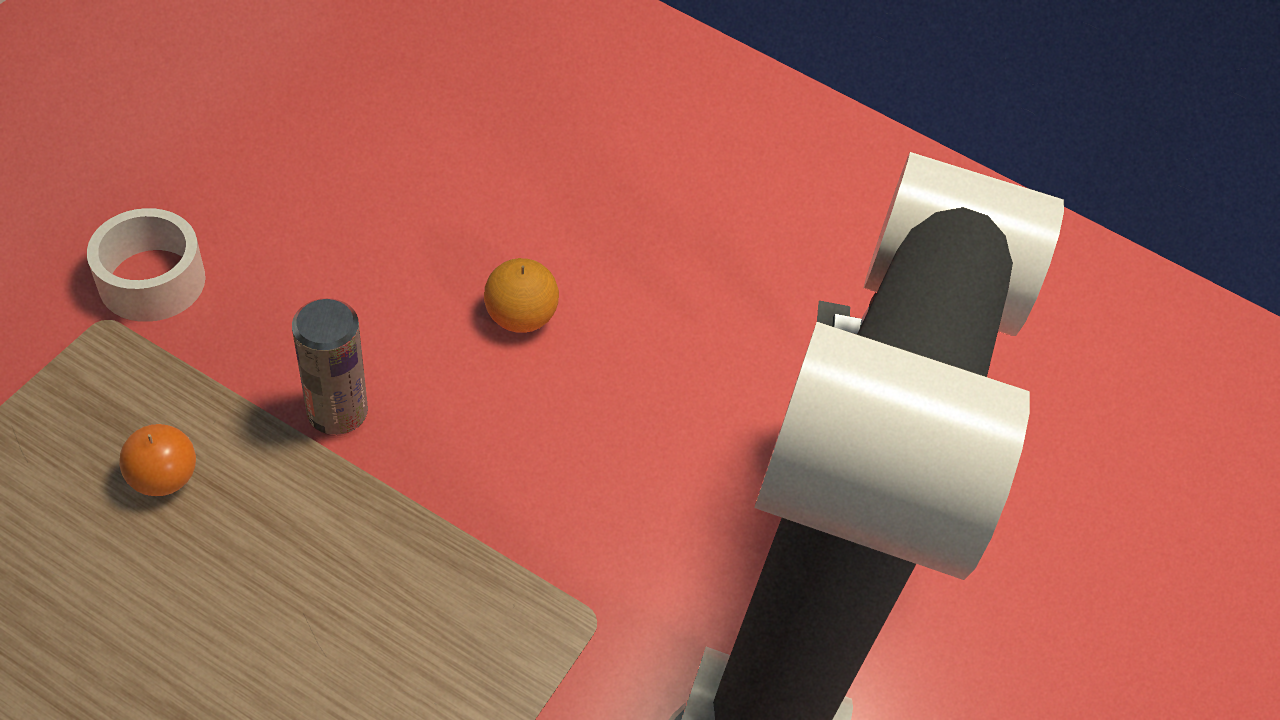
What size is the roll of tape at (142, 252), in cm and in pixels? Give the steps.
Physical size ≈ 10.7 cm
Edges: (132, 210), (159, 319)
Size in pixels = √((159 - 132)² + (319 - 210)²) = 112 px
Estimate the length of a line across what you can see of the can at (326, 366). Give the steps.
Physical size ≈ 5.1 cm
Edges: (299, 370), (362, 363)
Size in pixels = √((362 - 299)² + (370 - 363)²) = 63 px
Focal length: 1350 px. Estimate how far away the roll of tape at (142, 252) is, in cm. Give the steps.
Distance from the camera = focal length × physical size / size in pixels = 1350 × 10.7 / 112 = 129.0 cm
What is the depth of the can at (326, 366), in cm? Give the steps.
Distance from the camera = focal length × physical size / size in pixels = 1350 × 5.1 / 63 = 109.3 cm
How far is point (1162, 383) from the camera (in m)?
1.316
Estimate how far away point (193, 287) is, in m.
1.242
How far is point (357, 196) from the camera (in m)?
1.351
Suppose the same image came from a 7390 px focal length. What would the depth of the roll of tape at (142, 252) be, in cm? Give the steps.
Distance from the camera = focal length × physical size / size in pixels = 7390 × 10.7 / 112 = 706.0 cm
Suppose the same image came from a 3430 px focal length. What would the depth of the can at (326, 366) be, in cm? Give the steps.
Distance from the camera = focal length × physical size / size in pixels = 3430 × 5.1 / 63 = 277.7 cm
